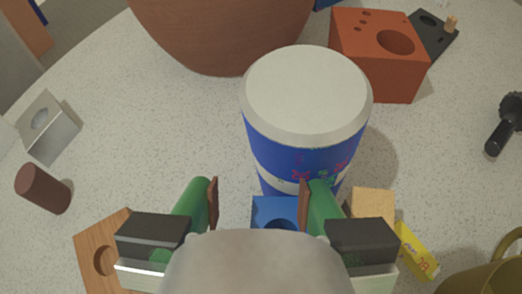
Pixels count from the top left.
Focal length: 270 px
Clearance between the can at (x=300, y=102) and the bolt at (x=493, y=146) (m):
0.158
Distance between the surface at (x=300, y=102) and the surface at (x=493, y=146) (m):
0.221
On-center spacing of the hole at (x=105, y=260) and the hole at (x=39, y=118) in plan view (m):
0.209
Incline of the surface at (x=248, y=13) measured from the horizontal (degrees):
83
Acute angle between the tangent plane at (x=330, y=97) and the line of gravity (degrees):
90
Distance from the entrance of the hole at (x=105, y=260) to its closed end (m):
0.008
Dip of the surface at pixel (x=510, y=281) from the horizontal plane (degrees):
89
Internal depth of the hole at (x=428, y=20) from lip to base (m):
0.008
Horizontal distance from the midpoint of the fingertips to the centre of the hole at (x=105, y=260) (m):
0.131
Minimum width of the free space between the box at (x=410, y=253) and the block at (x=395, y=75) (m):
0.127
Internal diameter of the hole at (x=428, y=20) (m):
0.029
